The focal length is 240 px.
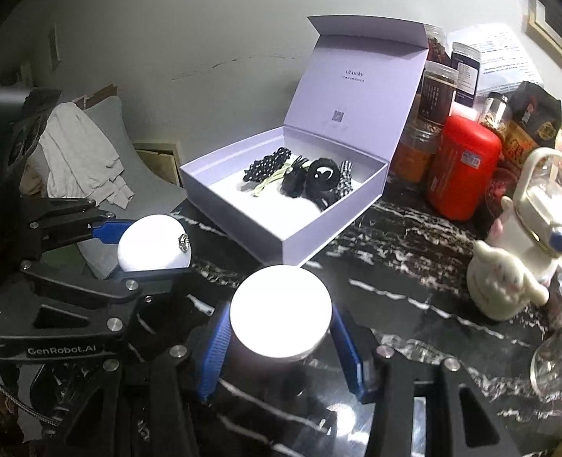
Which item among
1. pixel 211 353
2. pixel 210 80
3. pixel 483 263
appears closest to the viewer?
pixel 211 353

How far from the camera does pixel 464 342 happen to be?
0.17 m

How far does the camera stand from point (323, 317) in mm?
104

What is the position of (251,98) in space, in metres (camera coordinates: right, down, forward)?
(-0.082, -0.365, 0.592)

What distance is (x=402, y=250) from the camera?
10.74 inches

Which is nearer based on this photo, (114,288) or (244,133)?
(114,288)

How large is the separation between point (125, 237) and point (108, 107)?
922mm

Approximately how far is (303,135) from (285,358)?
0.39 m

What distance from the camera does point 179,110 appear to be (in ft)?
2.37

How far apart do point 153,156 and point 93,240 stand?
0.46m

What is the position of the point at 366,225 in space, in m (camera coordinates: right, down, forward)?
(0.116, -0.005, 0.309)

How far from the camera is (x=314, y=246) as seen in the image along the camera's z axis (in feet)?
0.87

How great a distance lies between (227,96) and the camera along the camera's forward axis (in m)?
0.62

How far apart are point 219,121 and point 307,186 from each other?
501mm

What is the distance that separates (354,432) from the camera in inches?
5.16

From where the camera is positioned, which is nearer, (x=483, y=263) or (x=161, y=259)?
(x=161, y=259)

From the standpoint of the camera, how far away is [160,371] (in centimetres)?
6.1
